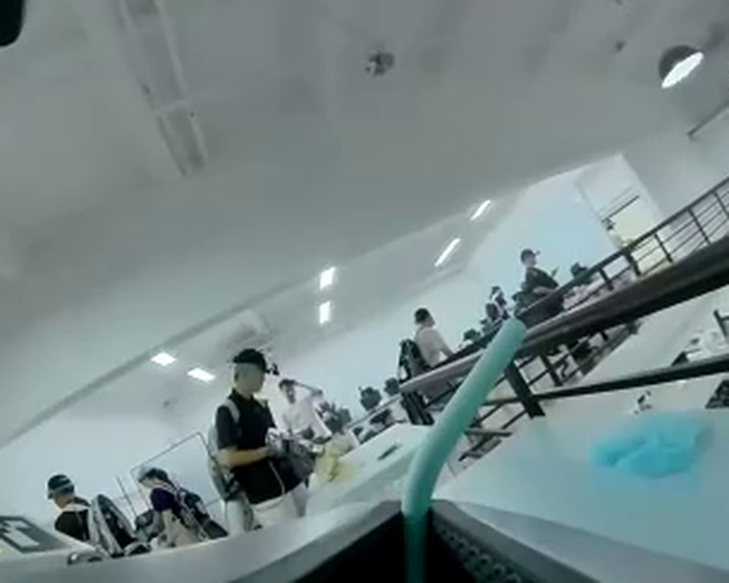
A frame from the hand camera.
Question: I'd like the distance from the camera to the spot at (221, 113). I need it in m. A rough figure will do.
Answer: 2.67 metres.

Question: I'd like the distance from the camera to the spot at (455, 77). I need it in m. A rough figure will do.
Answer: 3.53 metres.

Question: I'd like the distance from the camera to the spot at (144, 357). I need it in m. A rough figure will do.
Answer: 2.58 metres.

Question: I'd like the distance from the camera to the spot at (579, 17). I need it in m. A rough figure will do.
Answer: 2.98 metres.

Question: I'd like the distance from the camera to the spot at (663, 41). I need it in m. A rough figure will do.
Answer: 3.25 metres.

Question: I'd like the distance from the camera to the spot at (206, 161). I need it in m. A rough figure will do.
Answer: 2.91 metres.

